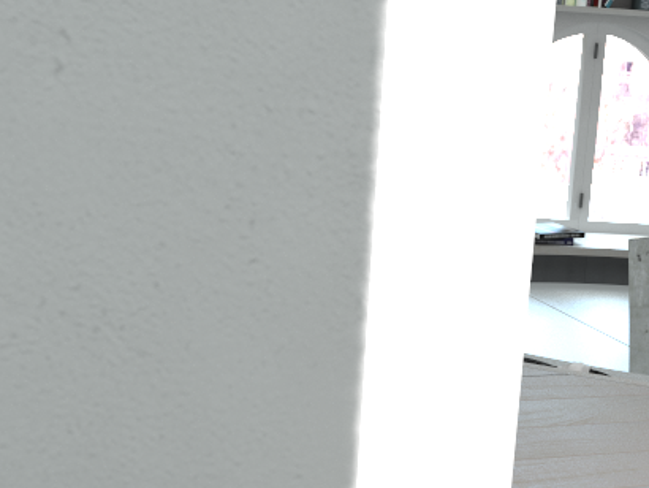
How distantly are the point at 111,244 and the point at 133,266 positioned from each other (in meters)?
0.03

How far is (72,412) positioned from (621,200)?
33398 mm

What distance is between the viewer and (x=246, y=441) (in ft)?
4.05

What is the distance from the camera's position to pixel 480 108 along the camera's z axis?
4.08 ft

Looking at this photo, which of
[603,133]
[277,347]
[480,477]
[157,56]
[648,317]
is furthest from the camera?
[603,133]

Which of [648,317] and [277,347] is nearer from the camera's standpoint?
[277,347]

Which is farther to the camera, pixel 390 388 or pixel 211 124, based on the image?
pixel 390 388

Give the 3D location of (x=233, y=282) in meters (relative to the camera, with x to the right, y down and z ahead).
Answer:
(-0.08, 0.03, 1.20)

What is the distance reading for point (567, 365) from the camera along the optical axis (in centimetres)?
298

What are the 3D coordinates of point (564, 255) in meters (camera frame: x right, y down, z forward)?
(1.13, 0.06, 6.59)

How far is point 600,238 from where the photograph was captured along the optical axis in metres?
6.87

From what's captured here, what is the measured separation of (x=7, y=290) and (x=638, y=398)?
1.41m

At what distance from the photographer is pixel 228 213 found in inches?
46.8

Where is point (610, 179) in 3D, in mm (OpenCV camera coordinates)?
(6872, -1538, 33582)

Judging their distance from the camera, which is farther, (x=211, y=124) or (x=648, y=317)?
(x=648, y=317)

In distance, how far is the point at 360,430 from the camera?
1268 millimetres

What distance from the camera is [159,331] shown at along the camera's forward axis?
1.19 metres

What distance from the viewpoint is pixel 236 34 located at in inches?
45.8

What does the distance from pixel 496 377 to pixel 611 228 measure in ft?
19.3

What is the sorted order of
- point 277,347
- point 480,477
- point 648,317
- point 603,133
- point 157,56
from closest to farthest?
point 157,56 < point 277,347 < point 480,477 < point 648,317 < point 603,133

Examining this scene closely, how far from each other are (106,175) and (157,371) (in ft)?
0.57

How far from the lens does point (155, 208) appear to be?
117cm

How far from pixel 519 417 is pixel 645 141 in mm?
32383
